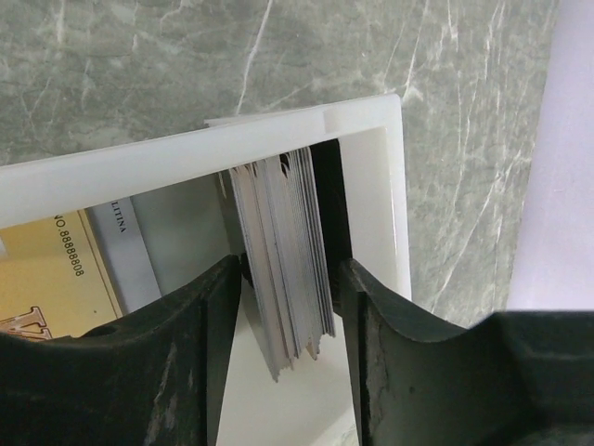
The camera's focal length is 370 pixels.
(1) Please tell me the depth of the spot at (x=225, y=216) as seen from the camera.
Solution: 17.6 cm, roughly.
(2) Which one is deeper in the image, the spot at (x=165, y=387) or the spot at (x=483, y=263)?
Solution: The spot at (x=483, y=263) lies farther out.
(3) Determine the additional camera distance of the spot at (x=546, y=150) over the spot at (x=99, y=308).
Solution: The spot at (x=546, y=150) is 32.1 cm farther back.
(4) By what amount is the spot at (x=442, y=46) deeper than the spot at (x=201, y=340)?
Solution: Roughly 17.9 cm farther from the camera.
(5) Distance of the spot at (x=483, y=263) relative to the spot at (x=546, y=150)?
Solution: About 19.6 cm.
